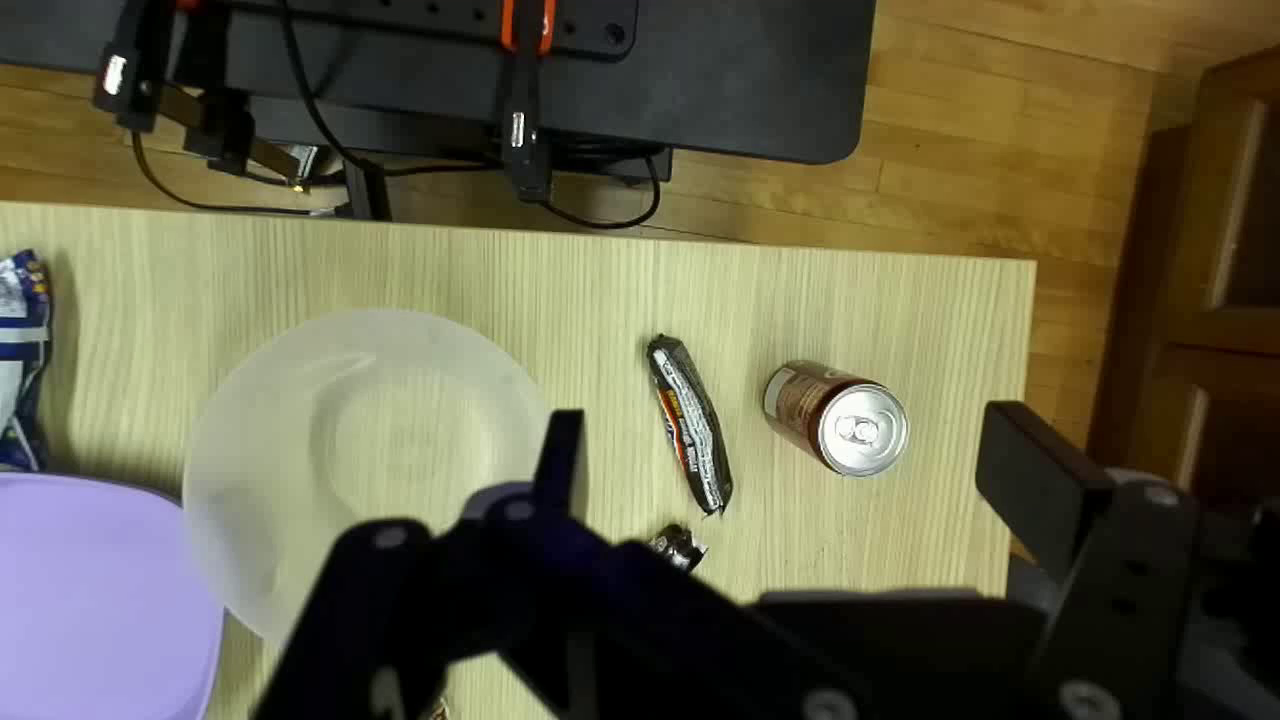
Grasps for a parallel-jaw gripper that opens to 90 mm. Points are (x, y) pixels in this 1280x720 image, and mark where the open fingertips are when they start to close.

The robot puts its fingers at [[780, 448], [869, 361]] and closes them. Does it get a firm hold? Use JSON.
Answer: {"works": true}

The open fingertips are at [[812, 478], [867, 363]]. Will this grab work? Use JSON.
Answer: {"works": true}

